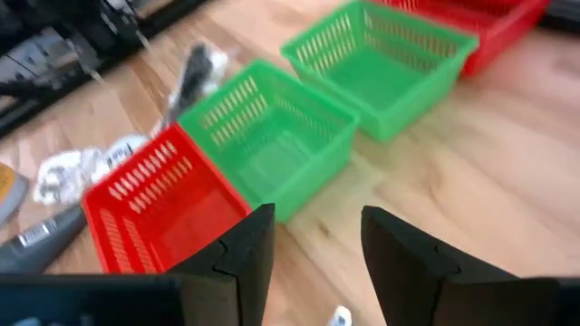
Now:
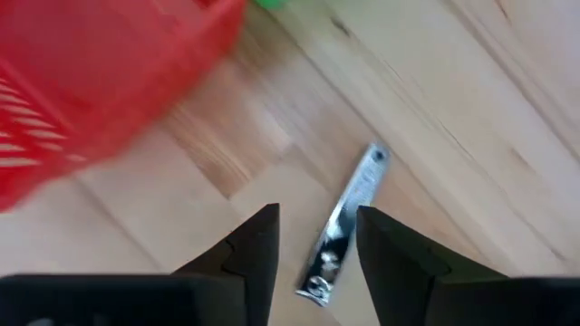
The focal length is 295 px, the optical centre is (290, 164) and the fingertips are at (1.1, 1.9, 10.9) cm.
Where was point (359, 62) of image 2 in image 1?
[335, 252]
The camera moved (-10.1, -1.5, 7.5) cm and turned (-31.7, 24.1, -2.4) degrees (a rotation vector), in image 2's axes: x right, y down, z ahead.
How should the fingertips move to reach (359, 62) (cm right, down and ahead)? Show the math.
Match in image 1: (335, 252)
Lens distortion: small
Without the rotation = (335, 252) rotated by (31.7, -24.1, 2.4) degrees = (205, 81)
Disparity in x = 205 - 359 = -154 px
Pixels from centre = 205 - 290 = -85 px
Depth = (focal length · move right - pixels from centre · move ahead) / disparity = (295 · (-10.1) - (-85) · 7.5) / (-154) = (-2979.5 - (-637.5)) / (-154) = -2342 / (-154) = 15.2 cm
Right of the camera = (x - centre x) · depth / focal length = (359 - 290) · 15.2 / 295 = 3.6 cm
Down from the camera = (y - centre y) · depth / focal length = (62 - 164) · 15.2 / 295 = -5.3 cm
From the fingertips = (right, down, depth) - fingertips = (3.6, -5.3, 15.2) - (1.1, 1.9, 10.9) = (2.5, -7.2, 4.3) cm
Between the fingers? no
